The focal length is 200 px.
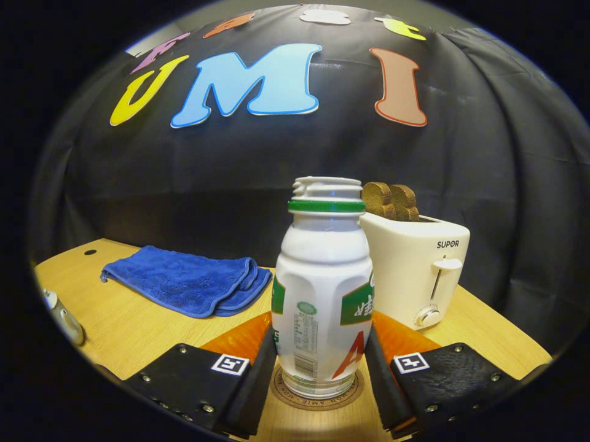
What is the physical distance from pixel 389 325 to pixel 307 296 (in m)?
0.069

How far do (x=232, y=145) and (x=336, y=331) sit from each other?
0.403 metres

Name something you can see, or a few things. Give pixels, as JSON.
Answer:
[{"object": "water bottle", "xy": [323, 288]}]

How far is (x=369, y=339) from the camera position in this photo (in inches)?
3.59

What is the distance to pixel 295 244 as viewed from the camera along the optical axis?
0.087m

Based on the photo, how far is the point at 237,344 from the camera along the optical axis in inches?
3.43

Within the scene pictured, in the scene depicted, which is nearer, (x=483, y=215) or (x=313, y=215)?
(x=313, y=215)

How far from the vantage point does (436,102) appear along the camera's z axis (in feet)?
1.078

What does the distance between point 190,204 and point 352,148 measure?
0.373 m

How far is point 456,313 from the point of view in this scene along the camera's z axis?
19.9cm

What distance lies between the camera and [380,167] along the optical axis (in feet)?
1.218

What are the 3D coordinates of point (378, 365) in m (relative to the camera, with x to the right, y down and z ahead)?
(0.038, 0.080, 0.064)

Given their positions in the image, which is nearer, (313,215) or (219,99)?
(313,215)

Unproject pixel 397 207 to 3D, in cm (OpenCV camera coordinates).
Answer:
(13.9, -2.2, 24.1)

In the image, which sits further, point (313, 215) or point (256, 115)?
point (256, 115)

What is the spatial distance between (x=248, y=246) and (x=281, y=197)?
0.139 metres

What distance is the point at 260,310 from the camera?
263mm

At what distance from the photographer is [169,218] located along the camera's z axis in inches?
16.27
